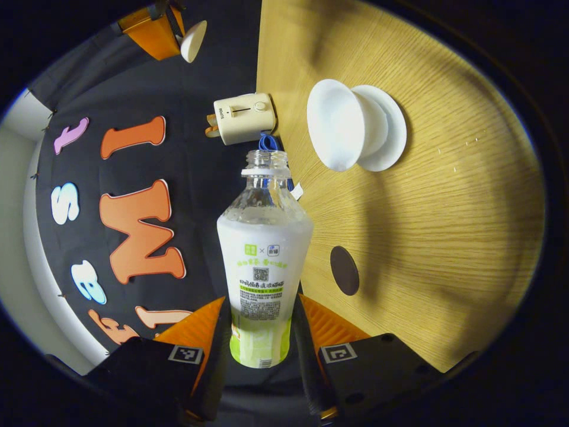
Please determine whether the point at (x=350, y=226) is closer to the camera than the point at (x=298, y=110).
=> yes
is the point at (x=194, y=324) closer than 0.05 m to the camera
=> no
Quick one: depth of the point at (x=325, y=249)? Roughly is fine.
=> about 0.33 m
